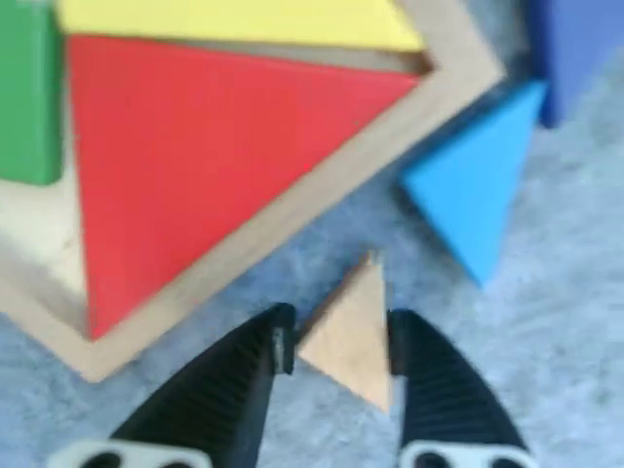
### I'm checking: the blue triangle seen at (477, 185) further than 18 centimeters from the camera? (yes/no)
No.

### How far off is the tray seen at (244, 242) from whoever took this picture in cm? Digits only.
9.6

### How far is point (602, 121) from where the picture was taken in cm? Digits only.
9.5

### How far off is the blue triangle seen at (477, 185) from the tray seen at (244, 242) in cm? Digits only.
5.2

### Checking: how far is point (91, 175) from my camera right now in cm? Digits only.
9.2

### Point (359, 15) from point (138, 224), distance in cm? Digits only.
6.2

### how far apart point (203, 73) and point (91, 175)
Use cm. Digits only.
3.2

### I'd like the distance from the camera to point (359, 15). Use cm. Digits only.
7.9

